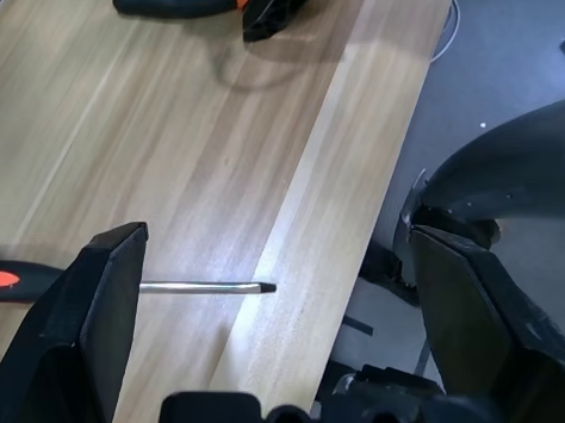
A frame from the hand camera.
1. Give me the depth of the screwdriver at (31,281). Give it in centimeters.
23.8 centimeters.
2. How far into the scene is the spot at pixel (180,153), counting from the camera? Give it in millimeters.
278 millimeters.
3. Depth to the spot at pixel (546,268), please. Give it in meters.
0.869 meters.
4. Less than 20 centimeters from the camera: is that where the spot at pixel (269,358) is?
No.
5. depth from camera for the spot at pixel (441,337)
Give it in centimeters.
10.3 centimeters.
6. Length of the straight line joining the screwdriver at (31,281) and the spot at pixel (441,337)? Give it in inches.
8.4 inches.
